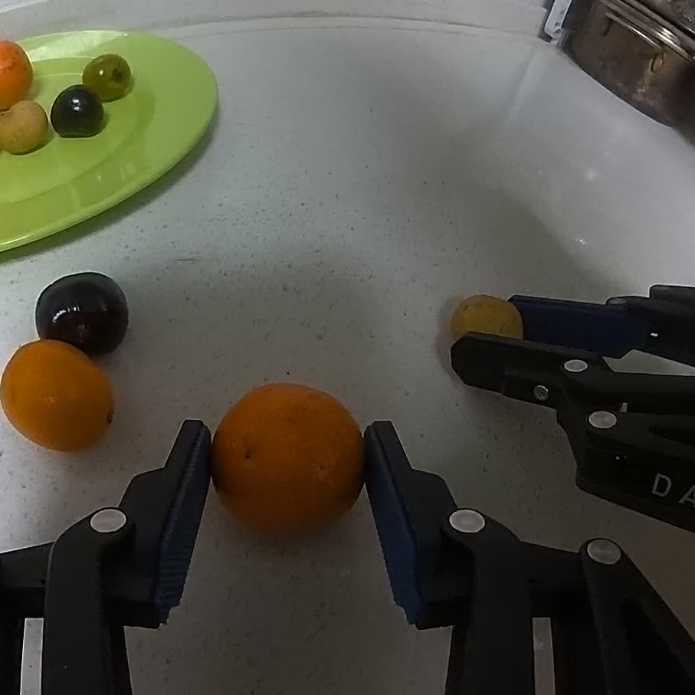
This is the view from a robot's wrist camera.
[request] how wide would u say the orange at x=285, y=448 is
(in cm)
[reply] 3.6 centimetres
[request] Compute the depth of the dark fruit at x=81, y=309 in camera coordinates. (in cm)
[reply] 13.4 centimetres
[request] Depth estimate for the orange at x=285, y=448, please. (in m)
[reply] 0.104 metres
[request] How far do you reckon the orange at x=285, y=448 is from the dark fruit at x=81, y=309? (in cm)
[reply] 7.6 centimetres
